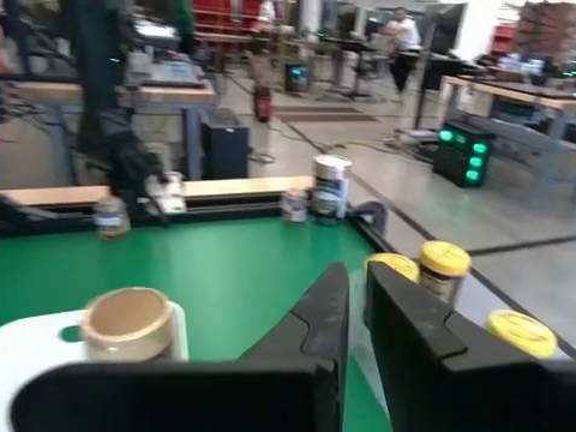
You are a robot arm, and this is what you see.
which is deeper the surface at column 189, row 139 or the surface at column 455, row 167 The surface at column 455, row 167
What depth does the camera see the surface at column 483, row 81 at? 3.11 meters
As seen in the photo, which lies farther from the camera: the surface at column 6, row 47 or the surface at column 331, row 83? The surface at column 331, row 83
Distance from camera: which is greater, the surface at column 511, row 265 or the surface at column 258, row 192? The surface at column 511, row 265
